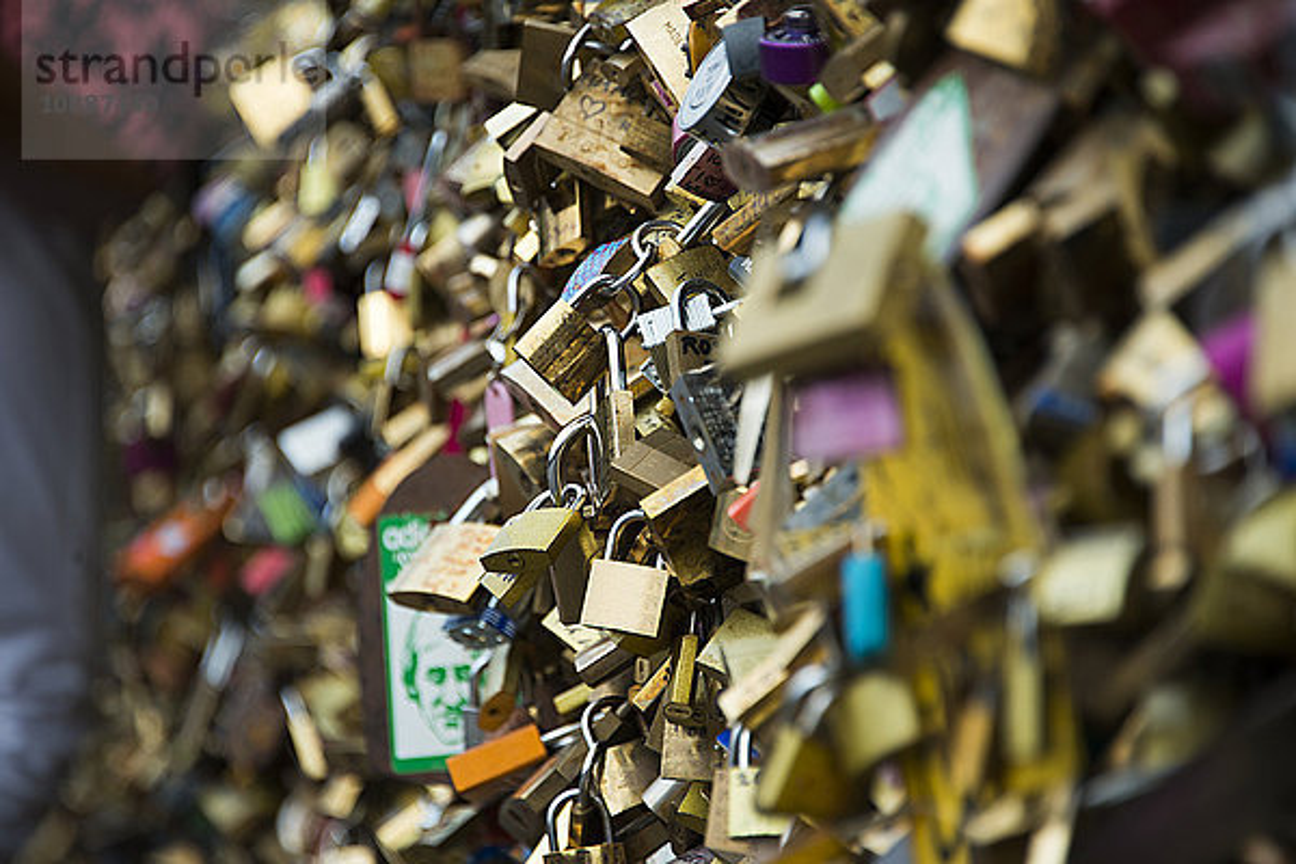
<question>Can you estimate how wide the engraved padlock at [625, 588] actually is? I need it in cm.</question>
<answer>~3 cm</answer>
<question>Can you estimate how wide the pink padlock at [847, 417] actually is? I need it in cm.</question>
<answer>~3 cm</answer>
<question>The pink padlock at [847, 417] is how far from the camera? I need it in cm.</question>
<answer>~57 cm</answer>
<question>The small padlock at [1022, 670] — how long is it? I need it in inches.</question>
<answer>~2 in</answer>
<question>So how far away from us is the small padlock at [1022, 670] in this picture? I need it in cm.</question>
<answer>~56 cm</answer>
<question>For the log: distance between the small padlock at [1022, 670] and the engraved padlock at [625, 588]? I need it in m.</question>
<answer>~0.25 m</answer>
